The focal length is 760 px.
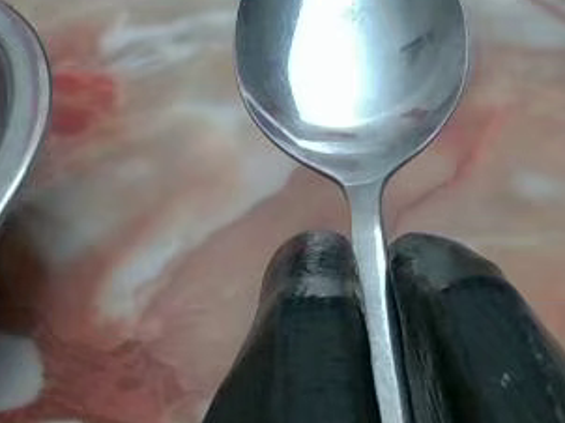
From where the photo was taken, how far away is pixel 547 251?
0.565 ft

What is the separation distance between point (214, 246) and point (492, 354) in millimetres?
119

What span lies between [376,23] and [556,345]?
0.242 feet

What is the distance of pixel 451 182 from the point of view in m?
0.192

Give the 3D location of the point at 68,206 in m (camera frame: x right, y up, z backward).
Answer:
(-0.055, 0.001, -0.195)

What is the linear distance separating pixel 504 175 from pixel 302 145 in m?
0.084

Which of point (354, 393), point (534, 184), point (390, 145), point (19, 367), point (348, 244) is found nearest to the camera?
point (354, 393)

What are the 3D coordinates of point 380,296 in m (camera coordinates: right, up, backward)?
(0.012, -0.010, -0.092)

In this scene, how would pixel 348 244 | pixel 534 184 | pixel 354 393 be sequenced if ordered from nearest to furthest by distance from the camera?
1. pixel 354 393
2. pixel 348 244
3. pixel 534 184

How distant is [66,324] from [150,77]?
100 millimetres

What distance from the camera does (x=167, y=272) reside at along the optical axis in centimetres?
17.5

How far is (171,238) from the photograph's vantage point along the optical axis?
18.4cm

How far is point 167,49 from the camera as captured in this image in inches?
9.95

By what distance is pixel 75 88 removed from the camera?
0.781ft

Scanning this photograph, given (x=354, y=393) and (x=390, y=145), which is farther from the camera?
(x=390, y=145)

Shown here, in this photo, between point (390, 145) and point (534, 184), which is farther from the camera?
point (534, 184)

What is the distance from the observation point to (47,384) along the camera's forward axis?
0.154 meters

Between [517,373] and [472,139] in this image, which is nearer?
[517,373]

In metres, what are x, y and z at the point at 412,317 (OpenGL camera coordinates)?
(0.014, -0.011, -0.080)

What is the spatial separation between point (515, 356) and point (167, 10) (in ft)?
0.761

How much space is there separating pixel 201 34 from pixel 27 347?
0.134 metres

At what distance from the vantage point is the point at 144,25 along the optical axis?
266 mm

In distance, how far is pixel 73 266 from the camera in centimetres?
17.9
